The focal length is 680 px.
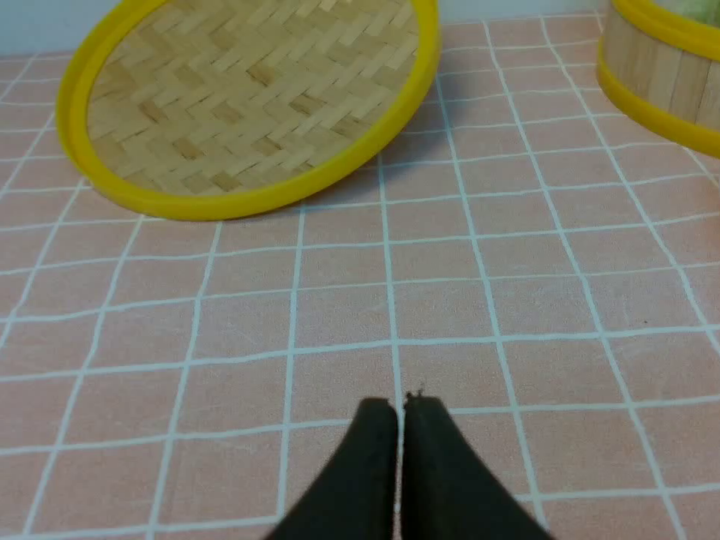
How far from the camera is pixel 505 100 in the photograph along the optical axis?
48.0cm

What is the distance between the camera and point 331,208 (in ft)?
1.296

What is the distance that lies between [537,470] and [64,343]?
22.1 cm

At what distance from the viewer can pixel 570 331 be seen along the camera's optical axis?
12.23 inches

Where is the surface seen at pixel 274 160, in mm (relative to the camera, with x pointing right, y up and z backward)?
(-52, 66, -411)

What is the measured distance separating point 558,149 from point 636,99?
68mm

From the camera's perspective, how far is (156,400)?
0.294 m

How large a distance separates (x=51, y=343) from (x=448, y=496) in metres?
0.288

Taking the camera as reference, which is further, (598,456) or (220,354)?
(220,354)

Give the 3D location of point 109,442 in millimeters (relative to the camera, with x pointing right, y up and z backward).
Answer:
(-102, -70, -280)

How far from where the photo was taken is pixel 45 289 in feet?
1.159

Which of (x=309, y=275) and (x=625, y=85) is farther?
(x=625, y=85)

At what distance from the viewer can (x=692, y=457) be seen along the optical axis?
257 mm

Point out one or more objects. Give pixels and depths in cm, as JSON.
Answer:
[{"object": "lid", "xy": [248, 105], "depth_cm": 46.0}, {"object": "basket", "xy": [712, 93], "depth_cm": 39.1}]

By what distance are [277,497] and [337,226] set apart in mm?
168

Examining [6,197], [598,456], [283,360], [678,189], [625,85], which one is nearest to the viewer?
[598,456]

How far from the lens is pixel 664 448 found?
0.261 m

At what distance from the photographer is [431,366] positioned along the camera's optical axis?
0.984ft
